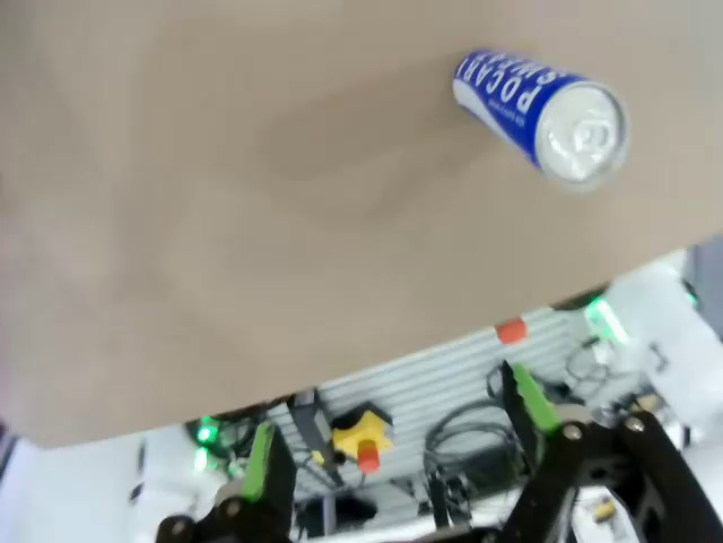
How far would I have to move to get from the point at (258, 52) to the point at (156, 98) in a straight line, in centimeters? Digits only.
8.4

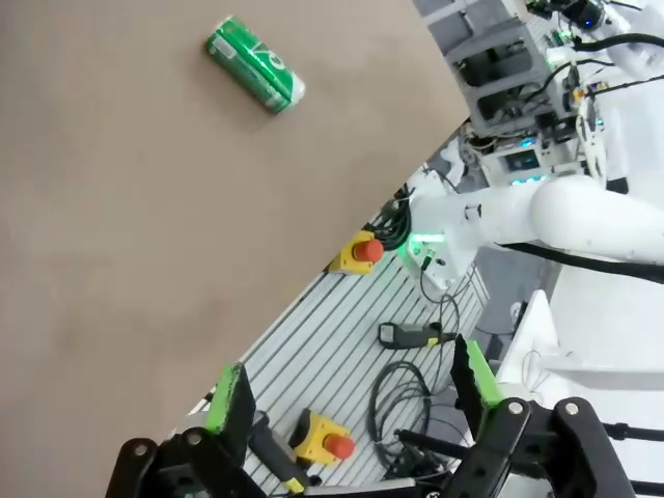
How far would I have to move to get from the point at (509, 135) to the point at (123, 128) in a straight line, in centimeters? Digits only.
251.8

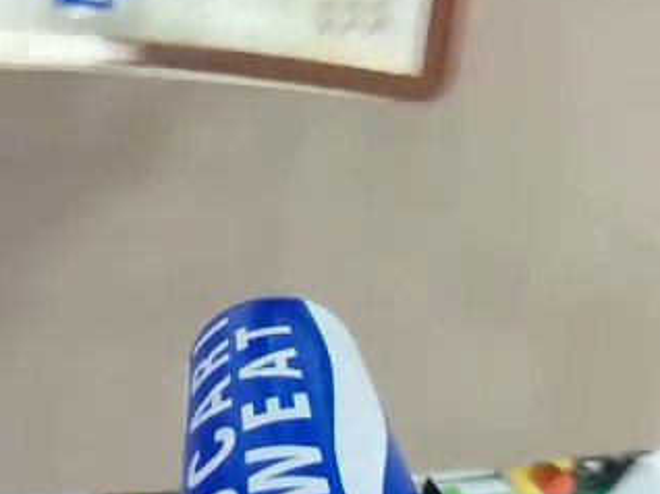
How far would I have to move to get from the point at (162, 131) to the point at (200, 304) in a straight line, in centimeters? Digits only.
13.1

